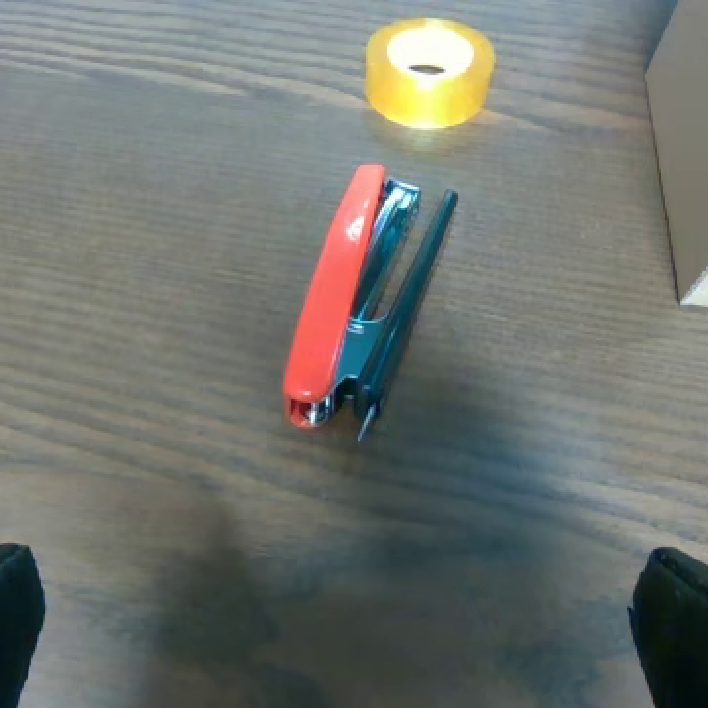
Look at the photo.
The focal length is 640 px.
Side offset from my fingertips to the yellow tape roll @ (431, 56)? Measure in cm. 4.4 centimetres to the right, roughly.
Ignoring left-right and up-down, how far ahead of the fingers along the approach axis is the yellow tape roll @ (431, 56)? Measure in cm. 24.3 centimetres or so.
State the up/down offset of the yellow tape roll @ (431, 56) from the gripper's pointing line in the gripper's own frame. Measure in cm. Just 6.7 centimetres up.
